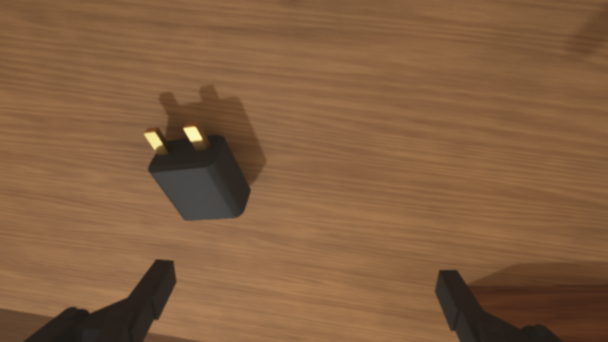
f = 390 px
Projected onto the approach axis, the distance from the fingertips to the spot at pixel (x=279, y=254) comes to 10 cm.
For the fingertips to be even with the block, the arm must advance 7 cm.
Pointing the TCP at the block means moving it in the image down.
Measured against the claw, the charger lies left.
